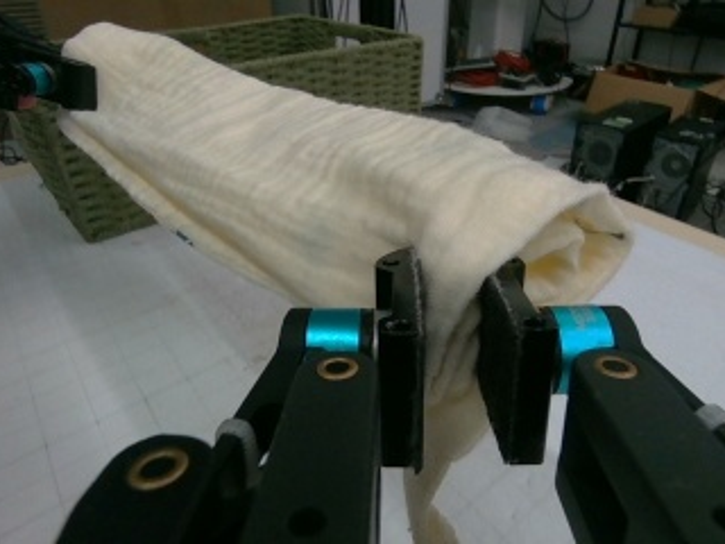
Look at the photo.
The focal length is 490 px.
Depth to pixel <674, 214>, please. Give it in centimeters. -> Depth: 156.2 centimeters.
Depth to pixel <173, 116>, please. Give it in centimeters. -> Depth: 22.1 centimeters.
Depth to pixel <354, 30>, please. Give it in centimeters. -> Depth: 61.4 centimeters.
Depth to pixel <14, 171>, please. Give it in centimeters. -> Depth: 55.5 centimeters.
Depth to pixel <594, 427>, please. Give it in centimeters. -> Depth: 5.9 centimeters.
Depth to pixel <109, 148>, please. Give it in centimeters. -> Depth: 24.4 centimeters.
